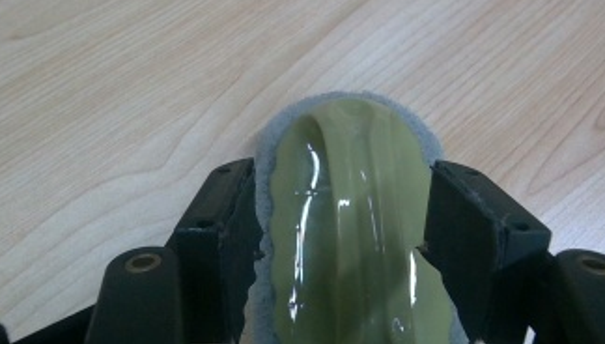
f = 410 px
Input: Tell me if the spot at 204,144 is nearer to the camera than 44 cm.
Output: yes
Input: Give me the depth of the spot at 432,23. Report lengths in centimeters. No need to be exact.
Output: The camera is 21 cm from the spot at 432,23.
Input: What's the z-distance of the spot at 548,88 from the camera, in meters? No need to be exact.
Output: It's about 0.20 m away.
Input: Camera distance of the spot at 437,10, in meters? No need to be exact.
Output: 0.22 m, roughly.
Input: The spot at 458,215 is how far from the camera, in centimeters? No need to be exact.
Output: 9 cm or so.
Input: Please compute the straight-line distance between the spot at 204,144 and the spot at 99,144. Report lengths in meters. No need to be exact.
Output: 0.05 m or so.
